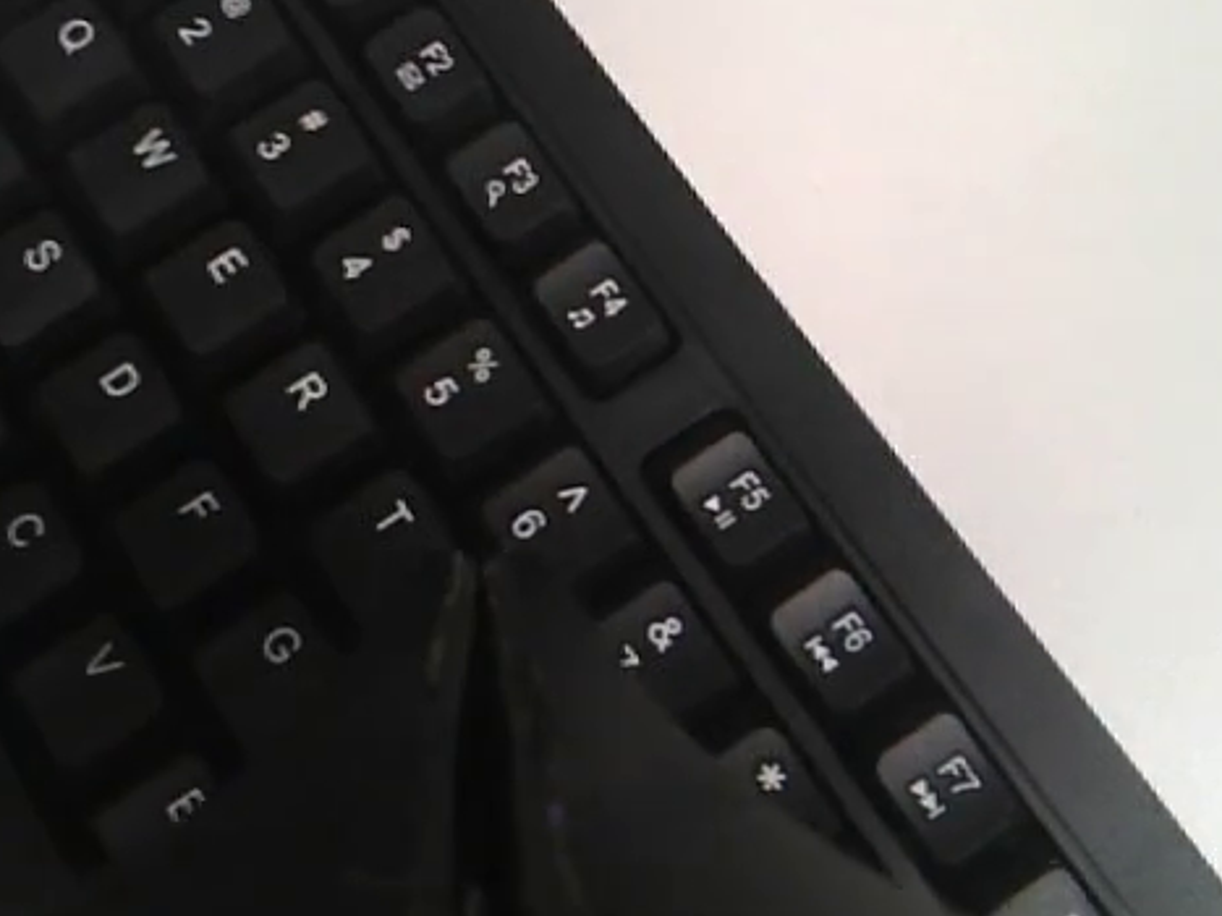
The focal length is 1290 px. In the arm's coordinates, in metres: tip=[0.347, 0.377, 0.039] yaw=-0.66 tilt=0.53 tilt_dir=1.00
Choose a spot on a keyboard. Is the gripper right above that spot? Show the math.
Keyboard: pixel (153, 239)
Going straight down, the gripper lands at: (482, 685)
Offset right in the image ≈ -0.042 m
Offset up in the image ≈ 0.055 m
Image right, in the arm's axes = (cos(yaw), sin(yaw)) = (cos(-0.66), sin(-0.66)) = (0.790, -0.613)
Image up, in the arm's axes = (-sin(yaw), cos(yaw)) = (0.613, 0.790)
Move = offset right × image right + offset up × image up = -0.042 × (0.790, -0.613) + 0.055 × (0.613, 0.790) = (0.001, 0.069) m
Goal = tip + move = (0.347, 0.377) + (0.001, 0.069) = (0.348, 0.446) m
Distance to move = √(0.001² + 0.069²) = 0.069 m
Lined up (within 0.02 m)? 0.069 ≥ 0.02, so no
